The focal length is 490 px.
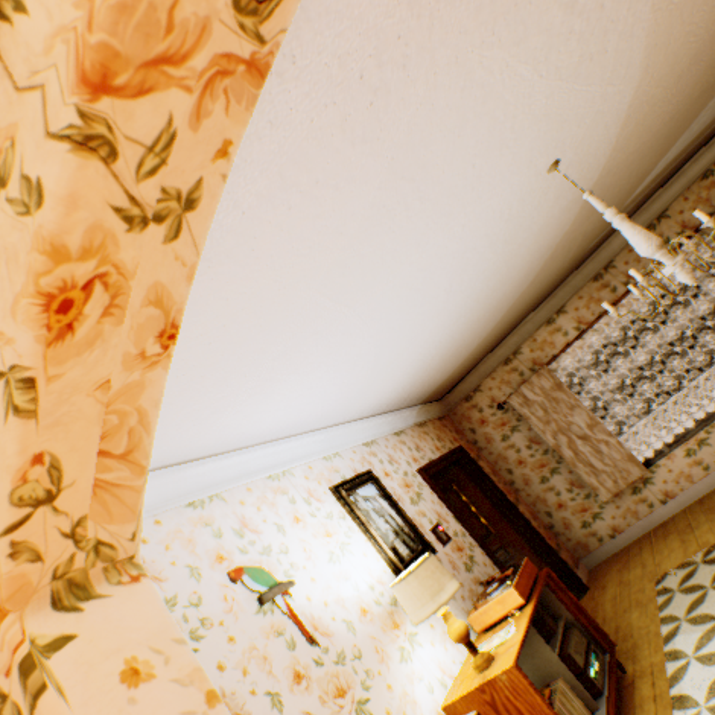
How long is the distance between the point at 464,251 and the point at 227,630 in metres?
2.90

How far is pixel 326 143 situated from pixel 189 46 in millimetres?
1143

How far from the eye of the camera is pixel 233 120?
0.91m

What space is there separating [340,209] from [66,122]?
5.11ft

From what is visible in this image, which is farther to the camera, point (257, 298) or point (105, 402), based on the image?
point (257, 298)

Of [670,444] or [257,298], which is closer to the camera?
[257,298]

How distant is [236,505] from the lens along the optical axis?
3.28 meters

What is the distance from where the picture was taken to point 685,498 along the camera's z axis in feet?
20.4

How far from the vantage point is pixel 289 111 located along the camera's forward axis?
1653 millimetres

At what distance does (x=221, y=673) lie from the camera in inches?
92.1

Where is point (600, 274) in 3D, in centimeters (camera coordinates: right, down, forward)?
(327, -108, 673)

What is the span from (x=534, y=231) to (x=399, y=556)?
3027mm

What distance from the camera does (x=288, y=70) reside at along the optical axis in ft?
5.05

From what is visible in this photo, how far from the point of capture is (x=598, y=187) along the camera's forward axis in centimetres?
460

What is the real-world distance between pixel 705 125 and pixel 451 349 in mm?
3540

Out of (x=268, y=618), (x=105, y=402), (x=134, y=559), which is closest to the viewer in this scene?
(x=105, y=402)

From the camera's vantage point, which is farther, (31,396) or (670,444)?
(670,444)

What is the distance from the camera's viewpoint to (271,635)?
269 centimetres

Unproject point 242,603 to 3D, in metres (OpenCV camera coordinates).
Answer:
(-0.67, 1.45, 2.73)

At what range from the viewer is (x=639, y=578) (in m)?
5.26

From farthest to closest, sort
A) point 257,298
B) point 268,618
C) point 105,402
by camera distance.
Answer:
point 268,618 > point 257,298 > point 105,402

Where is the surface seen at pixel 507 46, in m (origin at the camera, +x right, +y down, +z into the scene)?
(0.63, -1.29, 2.17)

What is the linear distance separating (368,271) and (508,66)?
1.15 m
